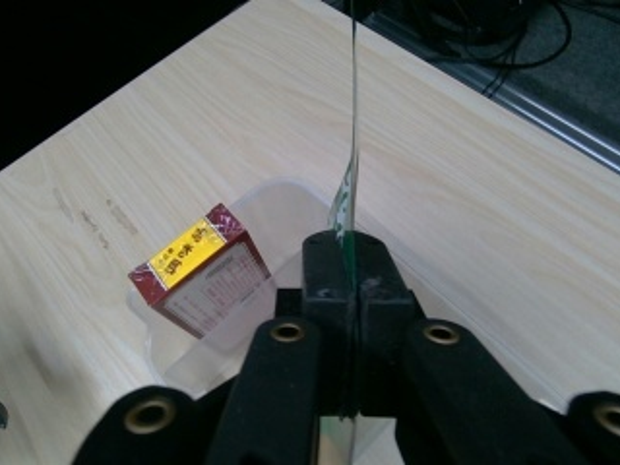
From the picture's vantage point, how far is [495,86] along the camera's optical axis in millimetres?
1256

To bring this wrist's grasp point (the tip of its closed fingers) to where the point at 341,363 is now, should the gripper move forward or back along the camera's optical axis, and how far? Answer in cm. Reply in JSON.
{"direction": "back", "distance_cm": 3.5}

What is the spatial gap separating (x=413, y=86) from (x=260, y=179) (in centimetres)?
17.0

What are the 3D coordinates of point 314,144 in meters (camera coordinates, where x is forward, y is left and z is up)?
(0.382, -0.004, 0.080)

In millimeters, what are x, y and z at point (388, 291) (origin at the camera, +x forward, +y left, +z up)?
(78, -14, -11)

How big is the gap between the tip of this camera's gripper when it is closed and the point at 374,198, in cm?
24.6

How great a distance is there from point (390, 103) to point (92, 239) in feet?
0.971

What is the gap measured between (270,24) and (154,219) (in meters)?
0.258

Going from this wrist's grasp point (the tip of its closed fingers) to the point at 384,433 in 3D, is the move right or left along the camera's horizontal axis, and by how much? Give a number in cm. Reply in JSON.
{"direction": "right", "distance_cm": 4.2}

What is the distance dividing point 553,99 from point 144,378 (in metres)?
1.307

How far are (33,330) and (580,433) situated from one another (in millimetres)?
382

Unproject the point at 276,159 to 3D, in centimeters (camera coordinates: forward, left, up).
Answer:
(38.0, 3.1, 6.6)

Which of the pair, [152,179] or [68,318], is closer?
[68,318]

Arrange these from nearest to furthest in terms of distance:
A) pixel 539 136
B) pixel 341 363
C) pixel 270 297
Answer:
1. pixel 341 363
2. pixel 270 297
3. pixel 539 136

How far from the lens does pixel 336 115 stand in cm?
39.5

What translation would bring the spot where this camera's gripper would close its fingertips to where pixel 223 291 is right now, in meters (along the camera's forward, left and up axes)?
(0.120, 0.054, -0.026)

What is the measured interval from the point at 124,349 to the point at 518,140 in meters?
0.361

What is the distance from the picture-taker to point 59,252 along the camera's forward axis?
1.187 ft

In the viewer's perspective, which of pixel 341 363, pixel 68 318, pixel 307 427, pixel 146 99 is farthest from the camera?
pixel 146 99

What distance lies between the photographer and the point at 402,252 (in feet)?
1.073

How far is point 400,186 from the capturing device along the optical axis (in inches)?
13.87

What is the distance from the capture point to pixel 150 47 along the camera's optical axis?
0.632 meters

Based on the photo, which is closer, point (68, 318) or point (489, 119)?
point (68, 318)

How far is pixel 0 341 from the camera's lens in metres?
0.330

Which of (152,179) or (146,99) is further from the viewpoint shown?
(146,99)

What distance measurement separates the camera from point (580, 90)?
3.971ft

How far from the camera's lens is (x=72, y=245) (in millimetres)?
364
